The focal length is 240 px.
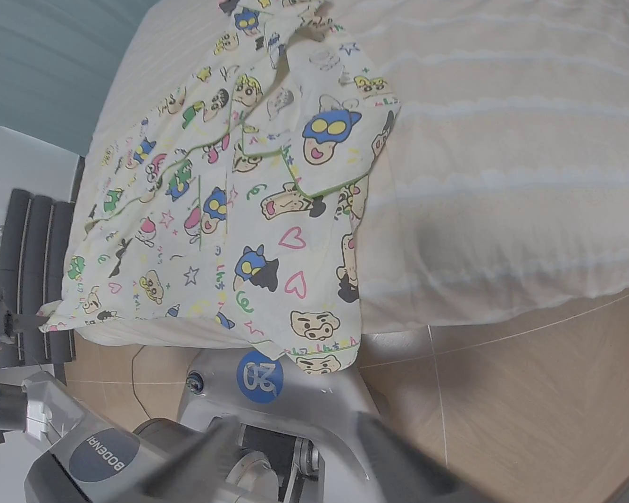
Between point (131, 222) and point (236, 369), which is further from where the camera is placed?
point (236, 369)

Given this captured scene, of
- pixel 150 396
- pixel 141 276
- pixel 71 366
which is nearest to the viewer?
pixel 141 276

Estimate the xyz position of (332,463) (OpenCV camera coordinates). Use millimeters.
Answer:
(38, 347, 315)

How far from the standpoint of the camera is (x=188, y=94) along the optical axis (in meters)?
0.317

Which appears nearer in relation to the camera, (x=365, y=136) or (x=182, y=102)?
(x=365, y=136)

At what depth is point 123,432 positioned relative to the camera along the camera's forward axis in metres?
0.163

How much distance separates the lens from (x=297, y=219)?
0.225 metres

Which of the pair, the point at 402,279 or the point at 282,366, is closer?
the point at 402,279

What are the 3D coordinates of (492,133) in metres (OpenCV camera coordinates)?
(0.156, -0.108, 0.184)

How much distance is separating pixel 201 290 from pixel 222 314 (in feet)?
0.122

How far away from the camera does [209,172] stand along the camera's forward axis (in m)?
0.269

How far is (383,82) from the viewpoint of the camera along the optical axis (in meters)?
0.230

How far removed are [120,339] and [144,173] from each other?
0.294m

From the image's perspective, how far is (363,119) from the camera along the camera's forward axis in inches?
7.39

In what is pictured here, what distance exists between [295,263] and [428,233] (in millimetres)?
116

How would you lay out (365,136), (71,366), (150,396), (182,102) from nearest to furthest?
1. (365,136)
2. (182,102)
3. (150,396)
4. (71,366)

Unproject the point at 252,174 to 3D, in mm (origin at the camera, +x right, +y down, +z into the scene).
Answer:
(-61, -79, 241)

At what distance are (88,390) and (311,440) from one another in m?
1.602

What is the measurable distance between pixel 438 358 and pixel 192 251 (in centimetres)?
56.5

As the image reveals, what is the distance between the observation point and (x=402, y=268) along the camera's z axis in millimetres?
195

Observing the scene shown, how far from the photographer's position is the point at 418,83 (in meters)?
0.218

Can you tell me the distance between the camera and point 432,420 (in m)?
0.479

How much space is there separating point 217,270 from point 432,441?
632mm
